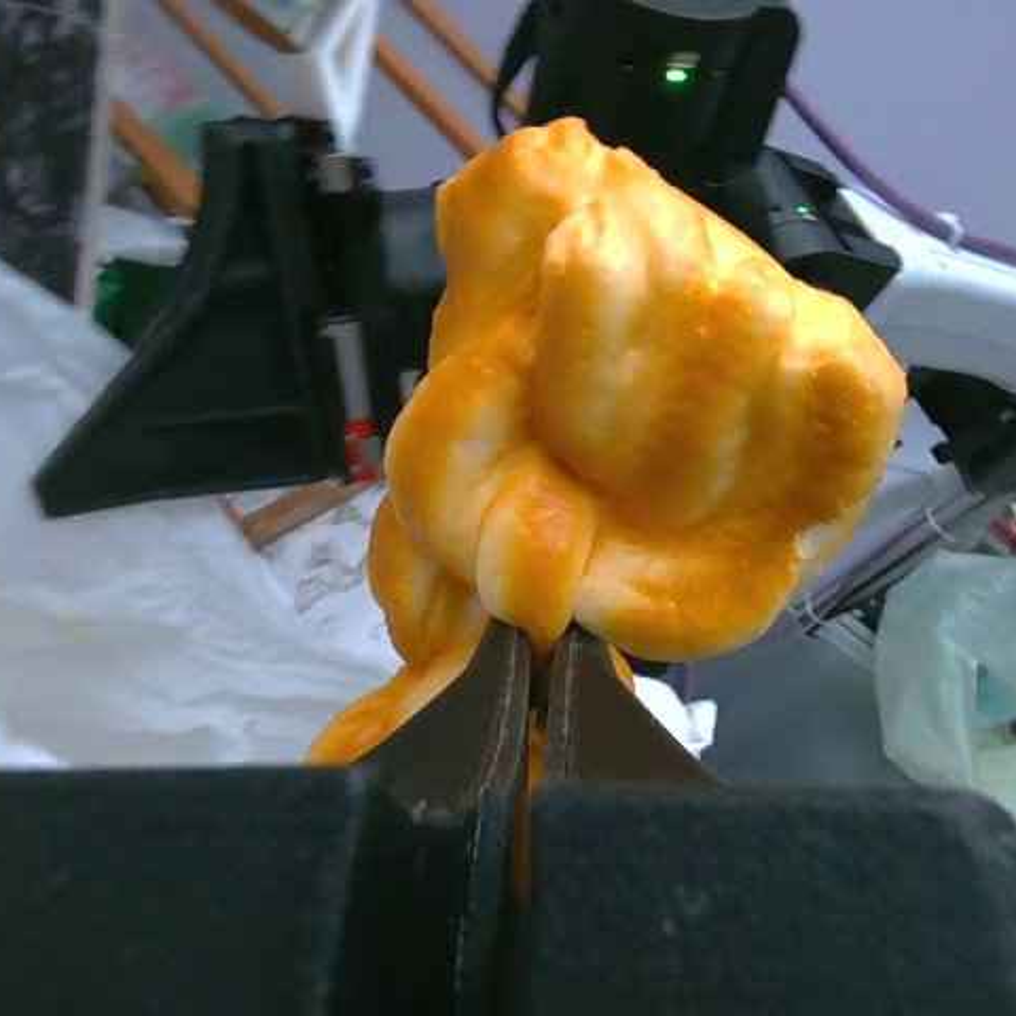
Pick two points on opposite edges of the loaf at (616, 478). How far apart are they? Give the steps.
True size ≈ 6.8 cm
Endpoints: (392, 428), (851, 532)
Apparent size = sqrt((851 - 392)^2 + (532 - 428)^2) = 471 px
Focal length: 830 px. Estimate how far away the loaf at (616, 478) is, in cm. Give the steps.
Distance = focal length * true size / apparent size = 830 * 6.8 / 471 = 12.0 cm
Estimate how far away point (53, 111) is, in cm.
32.7
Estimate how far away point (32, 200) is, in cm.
35.4
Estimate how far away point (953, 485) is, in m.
0.487
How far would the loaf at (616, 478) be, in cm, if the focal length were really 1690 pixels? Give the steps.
Distance = focal length * true size / apparent size = 1690 * 6.8 / 471 = 24.4 cm
